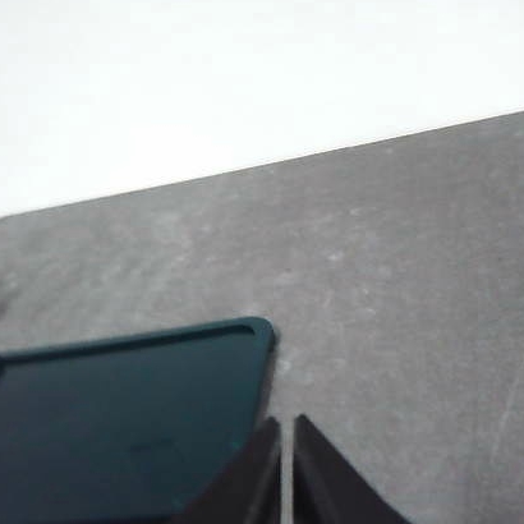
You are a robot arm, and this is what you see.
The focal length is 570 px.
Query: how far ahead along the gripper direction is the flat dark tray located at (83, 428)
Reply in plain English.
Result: Only counting the approach direction, the flat dark tray located at (83, 428) is forward of the fingertip plane by 19.4 cm.
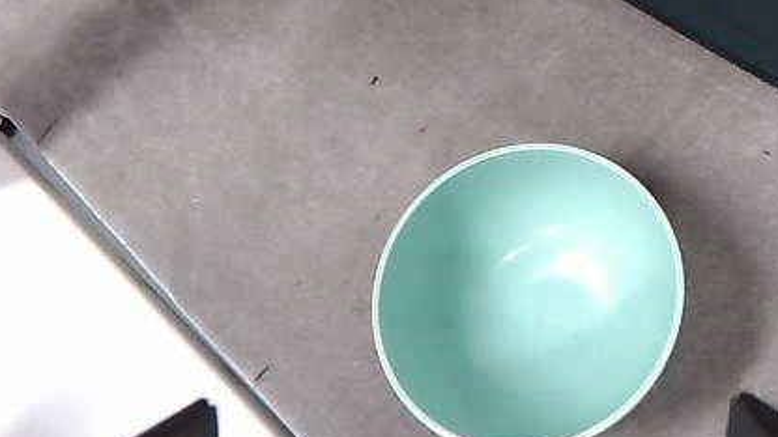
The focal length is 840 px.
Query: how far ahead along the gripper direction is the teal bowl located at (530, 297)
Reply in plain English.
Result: Only counting the approach direction, the teal bowl located at (530, 297) is forward of the fingertip plane by 22.3 cm.
